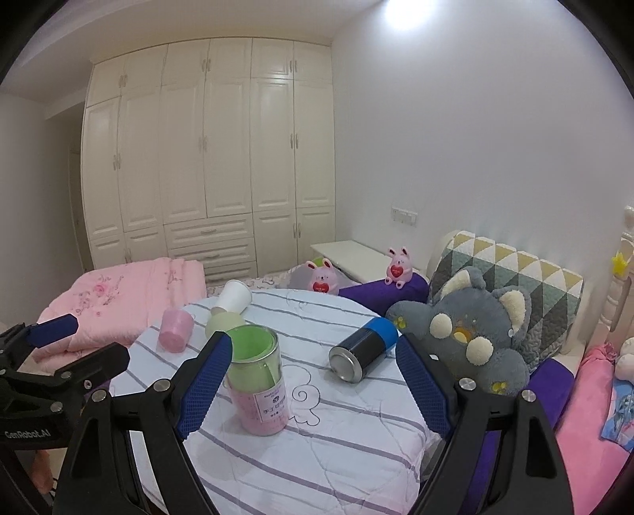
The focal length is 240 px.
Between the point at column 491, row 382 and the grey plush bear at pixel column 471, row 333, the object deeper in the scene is the grey plush bear at pixel column 471, row 333.
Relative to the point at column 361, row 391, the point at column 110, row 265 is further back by 1310 mm.
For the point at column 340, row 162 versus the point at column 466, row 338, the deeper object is the point at column 340, row 162.
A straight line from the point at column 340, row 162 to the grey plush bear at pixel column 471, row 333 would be 1829 mm long.
